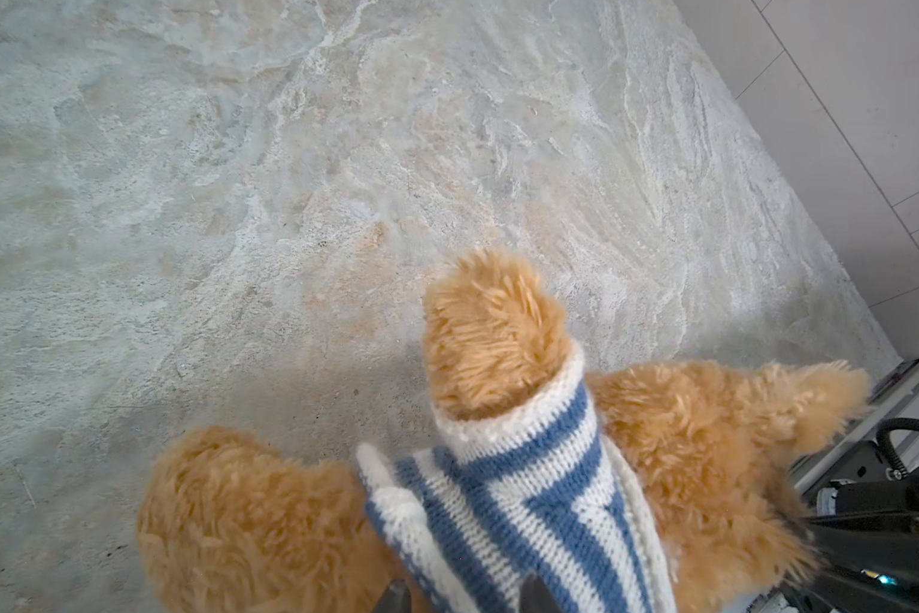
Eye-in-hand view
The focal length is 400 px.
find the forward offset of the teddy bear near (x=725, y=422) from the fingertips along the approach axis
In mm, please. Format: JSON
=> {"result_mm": 55}
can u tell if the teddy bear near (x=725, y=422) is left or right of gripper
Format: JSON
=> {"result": "right"}
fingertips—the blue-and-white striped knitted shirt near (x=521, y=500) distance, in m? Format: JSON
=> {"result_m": 0.027}
